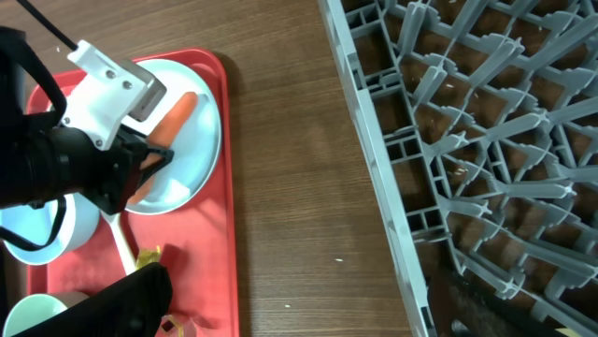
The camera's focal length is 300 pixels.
<question>How far into the scene is point <24, 271>, counting from the camera? (in m) Return JSON.</question>
<answer>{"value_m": 0.421}</answer>
<question>distance camera point <319, 317>
(in m) Return JSON.</question>
<answer>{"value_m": 0.323}</answer>
<question>What's the depth to point <594, 153>? (in m) Return JSON.</question>
<answer>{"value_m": 0.256}</answer>
<question>Report the depth value at point <99, 166>. (in m) Return JSON.</question>
<answer>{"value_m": 0.247}</answer>
